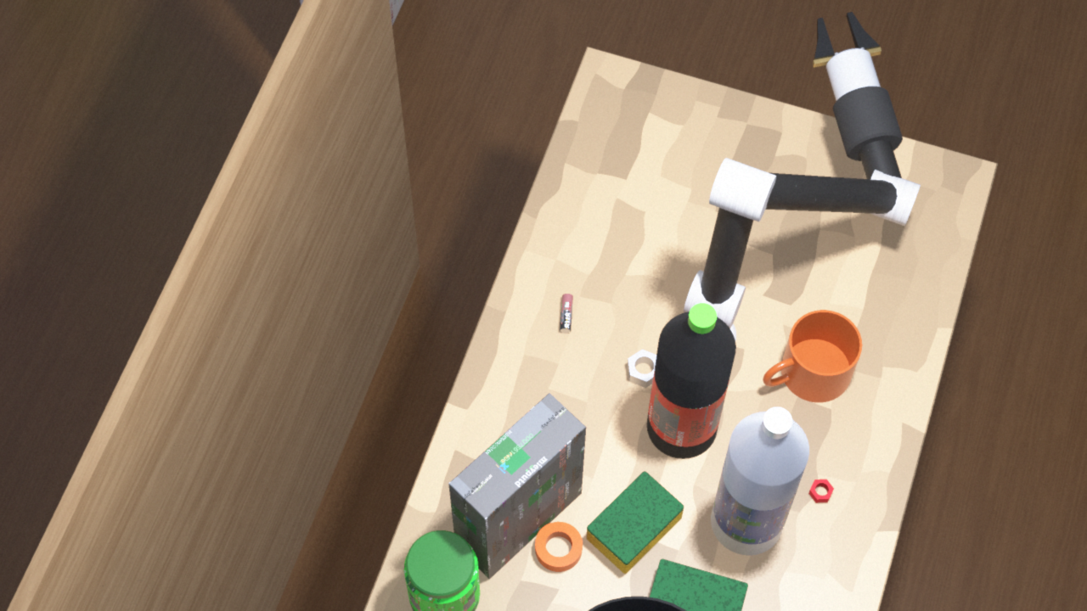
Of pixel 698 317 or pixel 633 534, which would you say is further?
pixel 633 534

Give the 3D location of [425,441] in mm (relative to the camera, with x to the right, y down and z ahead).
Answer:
(-205, 236, 3197)

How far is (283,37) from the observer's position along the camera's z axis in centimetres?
357.3

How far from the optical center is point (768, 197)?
2063 mm

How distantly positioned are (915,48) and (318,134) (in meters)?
1.52

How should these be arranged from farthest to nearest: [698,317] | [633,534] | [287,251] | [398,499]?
[398,499], [287,251], [633,534], [698,317]

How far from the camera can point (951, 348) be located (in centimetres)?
328.3

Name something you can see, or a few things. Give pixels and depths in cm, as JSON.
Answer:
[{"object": "battery", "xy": [566, 313], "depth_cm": 234.2}]

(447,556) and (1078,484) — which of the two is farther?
(1078,484)

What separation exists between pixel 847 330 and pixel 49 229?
1.70 metres

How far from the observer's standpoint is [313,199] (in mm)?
2555

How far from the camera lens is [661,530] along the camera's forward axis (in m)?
2.19

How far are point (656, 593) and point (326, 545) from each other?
1075mm

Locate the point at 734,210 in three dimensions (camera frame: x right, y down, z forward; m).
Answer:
(0.213, -0.105, 2.049)

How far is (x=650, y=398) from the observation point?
2.21 metres

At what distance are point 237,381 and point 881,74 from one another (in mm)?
1611

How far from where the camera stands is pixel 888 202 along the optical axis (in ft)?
7.42

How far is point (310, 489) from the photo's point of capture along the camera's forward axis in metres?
3.04
